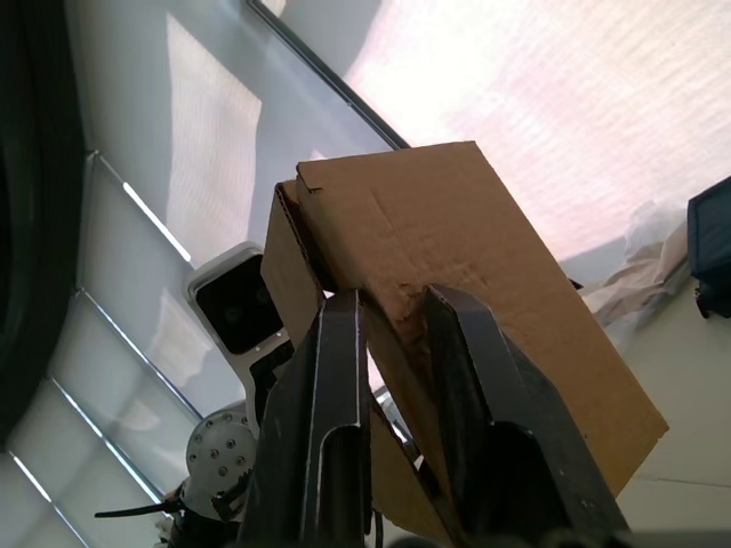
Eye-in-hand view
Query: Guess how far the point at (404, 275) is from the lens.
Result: Approx. 11.1 cm
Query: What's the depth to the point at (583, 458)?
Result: Approx. 6.2 cm
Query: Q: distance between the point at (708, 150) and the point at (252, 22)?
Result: Approx. 96.6 cm
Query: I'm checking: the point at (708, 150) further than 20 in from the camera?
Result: Yes
